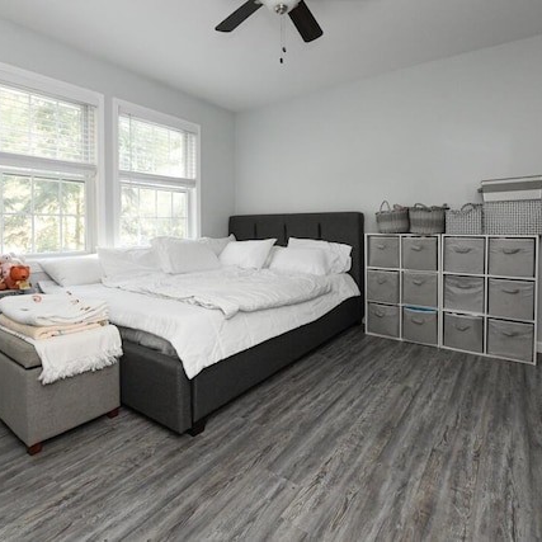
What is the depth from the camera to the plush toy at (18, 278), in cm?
257.4
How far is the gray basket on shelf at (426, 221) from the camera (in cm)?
321.3
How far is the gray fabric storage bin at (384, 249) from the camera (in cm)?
347.9
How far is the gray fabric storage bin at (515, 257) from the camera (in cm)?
284.8
